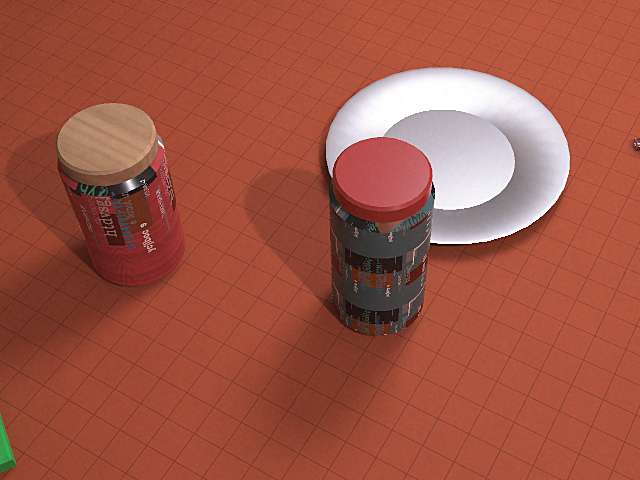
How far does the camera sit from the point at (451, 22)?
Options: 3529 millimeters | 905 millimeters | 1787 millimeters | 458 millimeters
905 millimeters
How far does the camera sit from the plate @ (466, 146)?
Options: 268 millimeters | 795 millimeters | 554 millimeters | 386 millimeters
795 millimeters
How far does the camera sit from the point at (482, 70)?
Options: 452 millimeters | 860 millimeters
860 millimeters
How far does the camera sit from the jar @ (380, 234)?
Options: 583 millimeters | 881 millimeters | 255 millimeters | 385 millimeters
583 millimeters
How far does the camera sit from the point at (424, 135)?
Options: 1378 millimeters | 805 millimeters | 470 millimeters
805 millimeters
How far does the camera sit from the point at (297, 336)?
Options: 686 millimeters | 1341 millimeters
686 millimeters
